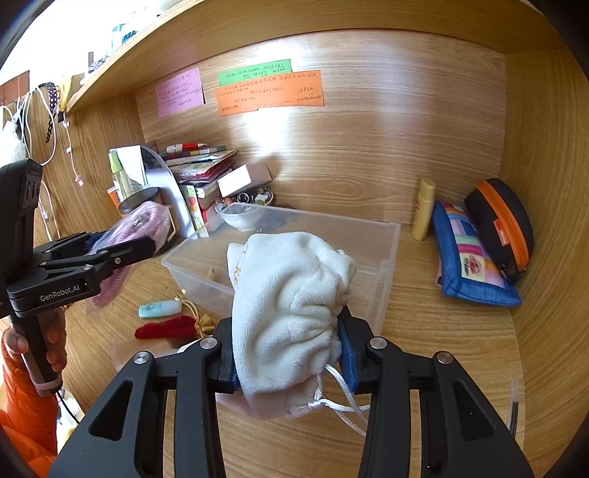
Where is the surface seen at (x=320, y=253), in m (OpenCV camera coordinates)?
(0.013, 0.004, 0.101)

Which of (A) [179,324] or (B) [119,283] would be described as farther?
(A) [179,324]

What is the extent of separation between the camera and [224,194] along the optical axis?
0.395 meters

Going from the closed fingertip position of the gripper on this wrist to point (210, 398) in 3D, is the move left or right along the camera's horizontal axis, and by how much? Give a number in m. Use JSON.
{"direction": "left", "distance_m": 0.025}

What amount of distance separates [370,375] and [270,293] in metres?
0.047

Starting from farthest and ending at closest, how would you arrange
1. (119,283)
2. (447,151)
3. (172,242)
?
(172,242) > (447,151) > (119,283)

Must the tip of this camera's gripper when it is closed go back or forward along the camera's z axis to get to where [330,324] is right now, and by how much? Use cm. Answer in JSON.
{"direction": "back", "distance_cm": 4.0}

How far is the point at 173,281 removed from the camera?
33.2cm

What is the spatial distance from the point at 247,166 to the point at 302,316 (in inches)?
13.00

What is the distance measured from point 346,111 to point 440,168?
18.1cm

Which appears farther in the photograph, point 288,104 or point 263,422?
point 288,104

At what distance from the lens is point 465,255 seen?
0.215 m

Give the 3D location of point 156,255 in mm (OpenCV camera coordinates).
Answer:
(-265, 21, 392)

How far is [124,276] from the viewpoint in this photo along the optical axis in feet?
0.489

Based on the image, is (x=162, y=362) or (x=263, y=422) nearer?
(x=162, y=362)

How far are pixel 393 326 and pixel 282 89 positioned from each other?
391 mm

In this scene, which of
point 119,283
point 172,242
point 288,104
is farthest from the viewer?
point 172,242

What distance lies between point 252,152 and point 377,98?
0.251 metres

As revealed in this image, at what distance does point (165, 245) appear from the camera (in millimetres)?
395

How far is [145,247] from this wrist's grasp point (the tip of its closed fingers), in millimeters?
126

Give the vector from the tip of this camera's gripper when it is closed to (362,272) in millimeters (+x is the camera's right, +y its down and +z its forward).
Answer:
(98, 2, 175)

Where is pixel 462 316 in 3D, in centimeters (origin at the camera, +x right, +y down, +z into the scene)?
(21.8, 9.1, 21.7)

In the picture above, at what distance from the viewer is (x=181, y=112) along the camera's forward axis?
0.399 metres

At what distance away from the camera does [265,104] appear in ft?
1.133

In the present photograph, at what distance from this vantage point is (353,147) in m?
0.346

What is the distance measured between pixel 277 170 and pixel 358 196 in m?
0.159

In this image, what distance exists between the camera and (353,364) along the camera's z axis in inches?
2.77
